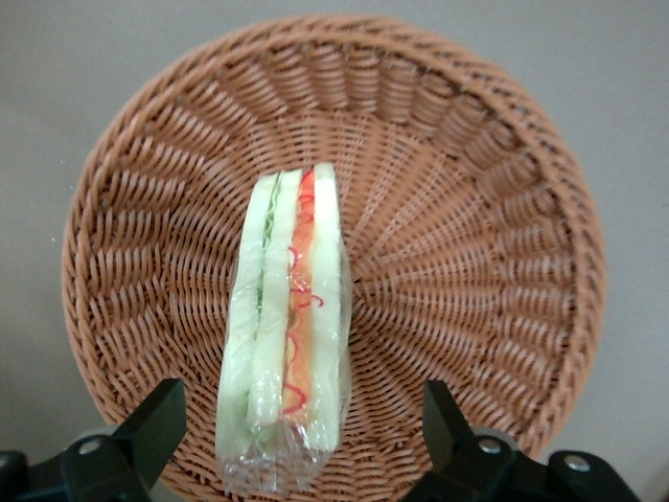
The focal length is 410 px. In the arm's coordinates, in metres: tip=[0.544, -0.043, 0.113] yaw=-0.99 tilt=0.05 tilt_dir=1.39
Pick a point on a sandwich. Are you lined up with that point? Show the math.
Sandwich: at (287, 325)
Where the gripper would land: (307, 386)
Error right in the picture: about -0.009 m
Error up in the picture: about 0.021 m
Picture right, in the arm's axes = (cos(yaw), sin(yaw)) = (cos(-0.99), sin(-0.99)) = (0.549, -0.836)
Picture up, in the arm's axes = (-sin(yaw), cos(yaw)) = (0.836, 0.549)
Move = error right * picture right + error up * picture up = -0.009 * (0.549, -0.836) + 0.021 * (0.836, 0.549) = (0.013, 0.019) m
New position = tip + move = (0.544, -0.043) + (0.013, 0.019) = (0.557, -0.024) m
Distance to move = sqrt(0.013^2 + 0.019^2) = 0.023 m
Lined up (within 0.02 m)? 0.023 >= 0.02, so no
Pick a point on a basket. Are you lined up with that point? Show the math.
Basket: at (470, 263)
Where the gripper would land: (307, 386)
Error right in the picture: about 0.092 m
Error up in the picture: about 0.035 m
Picture right, in the arm's axes = (cos(yaw), sin(yaw)) = (cos(-0.99), sin(-0.99)) = (0.549, -0.836)
Picture up, in the arm's axes = (-sin(yaw), cos(yaw)) = (0.836, 0.549)
Move = error right * picture right + error up * picture up = 0.092 * (0.549, -0.836) + 0.035 * (0.836, 0.549) = (0.080, -0.058) m
New position = tip + move = (0.544, -0.043) + (0.080, -0.058) = (0.624, -0.101) m
Distance to move = sqrt(0.080^2 + (-0.058)^2) = 0.099 m
Lined up (within 0.02 m)? 0.099 >= 0.02, so no
